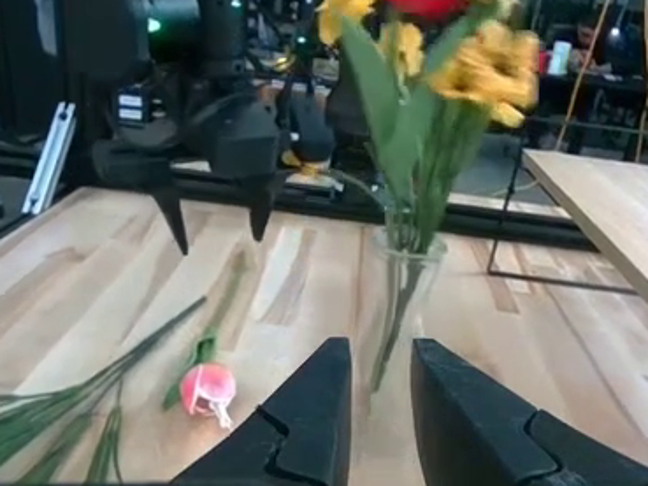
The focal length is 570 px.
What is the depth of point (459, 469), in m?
0.08
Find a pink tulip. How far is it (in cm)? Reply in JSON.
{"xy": [208, 386], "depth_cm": 37.3}
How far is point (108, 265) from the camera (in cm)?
57.2
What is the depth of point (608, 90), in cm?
397.5
